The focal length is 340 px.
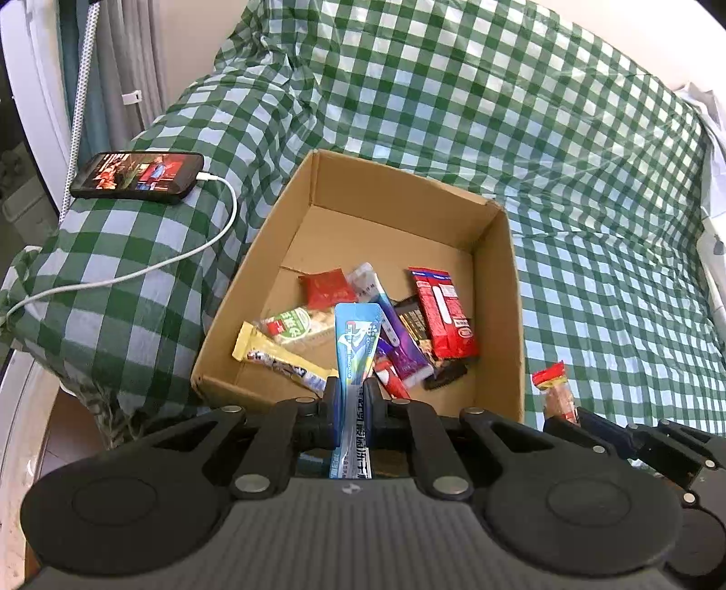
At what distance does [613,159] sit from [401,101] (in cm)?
53.4

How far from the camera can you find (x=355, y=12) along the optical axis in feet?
1.560

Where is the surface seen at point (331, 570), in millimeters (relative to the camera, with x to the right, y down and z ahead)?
(-3, 39, 38)

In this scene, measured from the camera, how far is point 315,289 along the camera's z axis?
376 millimetres

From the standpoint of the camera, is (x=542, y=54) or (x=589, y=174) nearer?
(x=542, y=54)

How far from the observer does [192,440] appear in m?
0.076

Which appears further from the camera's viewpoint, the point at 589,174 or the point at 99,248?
the point at 589,174

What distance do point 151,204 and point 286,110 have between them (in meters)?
0.351

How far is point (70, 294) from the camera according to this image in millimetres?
214

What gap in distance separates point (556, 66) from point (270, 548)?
2.711ft

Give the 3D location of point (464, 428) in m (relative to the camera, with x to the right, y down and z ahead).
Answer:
(0.031, 0.035, 0.087)

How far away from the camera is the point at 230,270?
0.420 m

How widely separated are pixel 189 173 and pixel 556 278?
603 millimetres

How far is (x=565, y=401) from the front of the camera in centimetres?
17.6

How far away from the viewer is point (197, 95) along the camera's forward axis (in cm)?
41.9

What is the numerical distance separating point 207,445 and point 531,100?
2.567ft

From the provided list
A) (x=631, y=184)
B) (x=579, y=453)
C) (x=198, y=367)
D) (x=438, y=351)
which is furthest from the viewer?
(x=631, y=184)

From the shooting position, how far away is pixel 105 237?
10.01 inches

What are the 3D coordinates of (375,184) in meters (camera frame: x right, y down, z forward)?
(0.030, -0.165, 0.450)

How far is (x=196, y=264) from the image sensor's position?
32.2cm

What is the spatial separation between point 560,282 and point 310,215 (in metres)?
0.458

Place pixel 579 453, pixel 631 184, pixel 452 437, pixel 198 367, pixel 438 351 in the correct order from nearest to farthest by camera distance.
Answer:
pixel 579 453 → pixel 452 437 → pixel 198 367 → pixel 438 351 → pixel 631 184

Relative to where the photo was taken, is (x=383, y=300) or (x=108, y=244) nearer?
(x=108, y=244)
